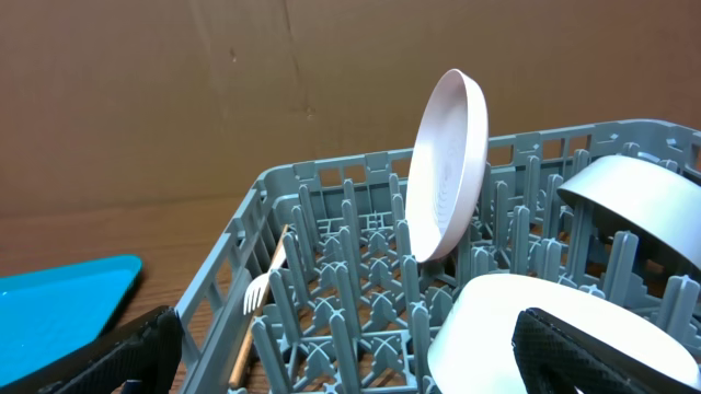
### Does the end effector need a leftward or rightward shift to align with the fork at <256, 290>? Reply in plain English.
The side of the gripper that the fork at <256, 290> is on is the left.

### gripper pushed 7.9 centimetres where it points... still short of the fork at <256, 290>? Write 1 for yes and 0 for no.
1

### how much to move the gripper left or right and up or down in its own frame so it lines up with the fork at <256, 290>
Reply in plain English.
The sideways and vertical offset from the gripper's axis to the fork at <256, 290> is 8.3 centimetres left and 14.0 centimetres down.

